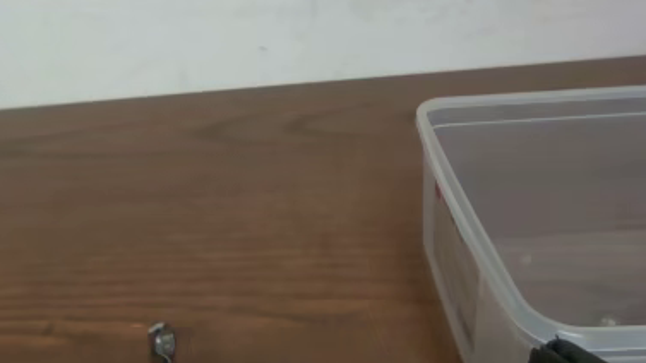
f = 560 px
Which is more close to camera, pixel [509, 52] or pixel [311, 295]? pixel [311, 295]
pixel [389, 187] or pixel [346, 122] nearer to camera pixel [389, 187]
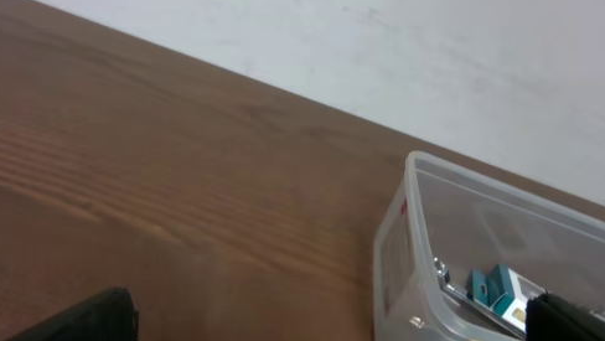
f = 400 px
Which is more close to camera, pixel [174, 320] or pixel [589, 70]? pixel [174, 320]
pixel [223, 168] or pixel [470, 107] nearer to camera pixel [223, 168]
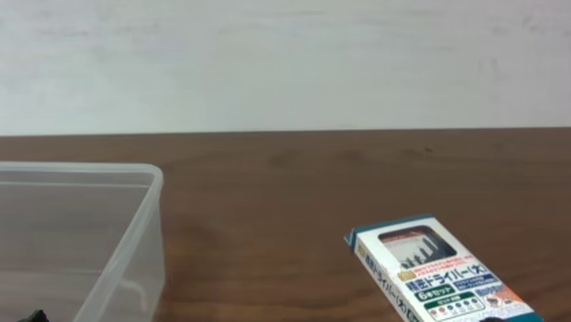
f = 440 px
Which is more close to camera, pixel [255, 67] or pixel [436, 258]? pixel [436, 258]
